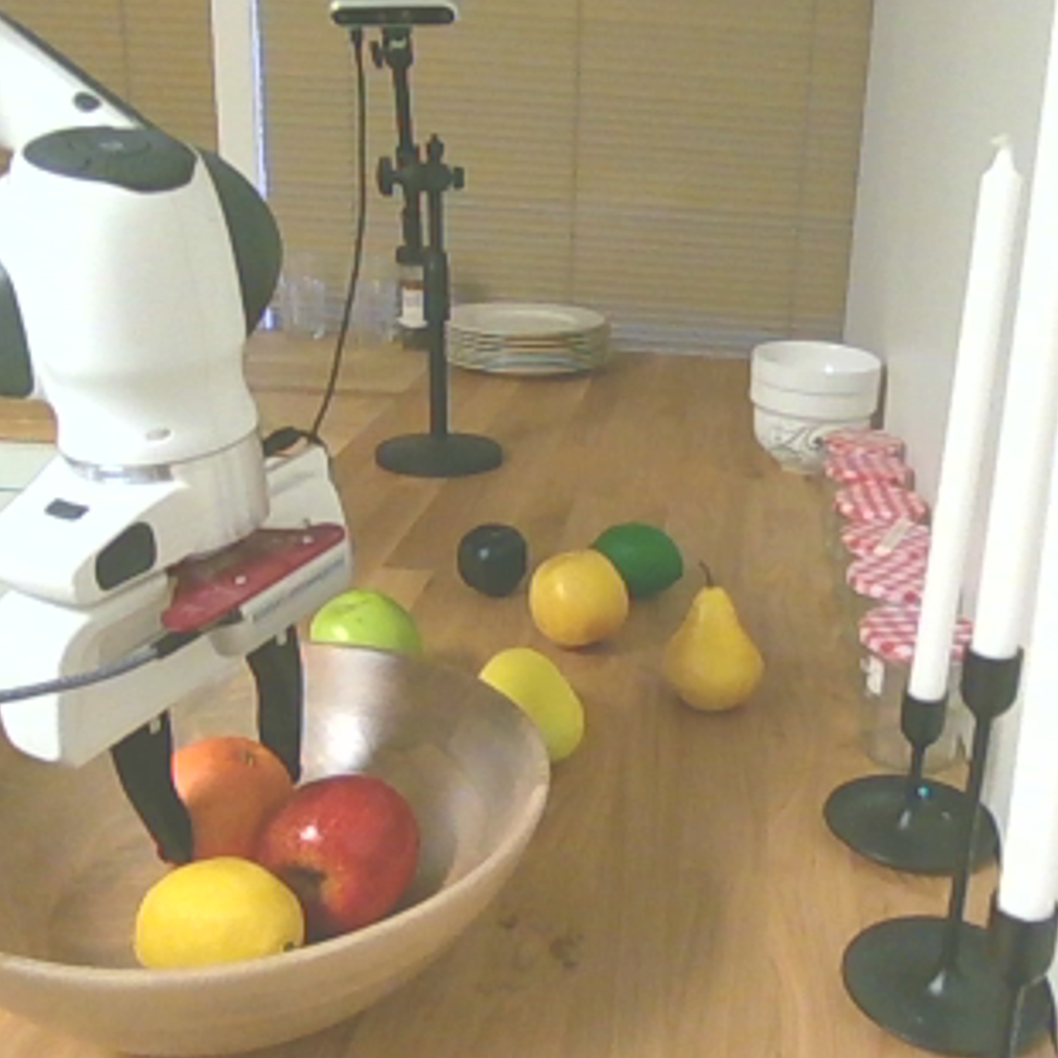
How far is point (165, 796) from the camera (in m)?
0.64
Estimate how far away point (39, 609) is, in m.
0.56
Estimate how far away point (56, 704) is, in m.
0.56
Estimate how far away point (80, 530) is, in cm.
55.4
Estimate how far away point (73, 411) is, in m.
0.57
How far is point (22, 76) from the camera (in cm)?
70.0
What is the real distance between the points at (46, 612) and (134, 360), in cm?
11.1
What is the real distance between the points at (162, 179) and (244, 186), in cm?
13.5
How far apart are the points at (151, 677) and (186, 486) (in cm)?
9.6
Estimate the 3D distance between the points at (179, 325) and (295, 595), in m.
0.18
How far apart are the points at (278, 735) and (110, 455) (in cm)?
19.9
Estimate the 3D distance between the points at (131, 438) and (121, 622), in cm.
8.6
